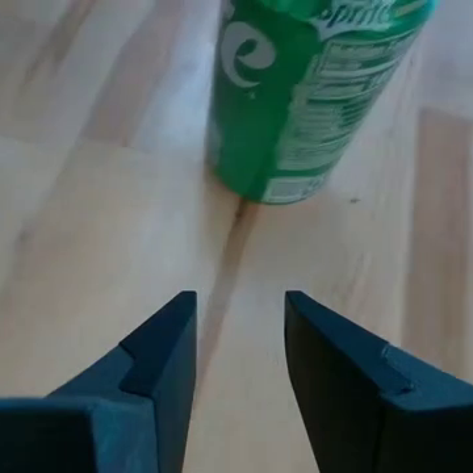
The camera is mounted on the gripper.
Operator: Compute the distance along the gripper's forward axis from the finger tips to the green can @ x=310, y=91. In millimetres, please. Leave out the unit.
Robot: 45
Operator: In its own camera frame, must the tool tip rise or drop to point straight at the green can @ x=310, y=91?
Robot: up
Operator: Find the left/right offset of the green can @ x=310, y=91 relative to the tips of the gripper. In millimetres, please. Leave out the unit. Count right as positive.
Robot: 23
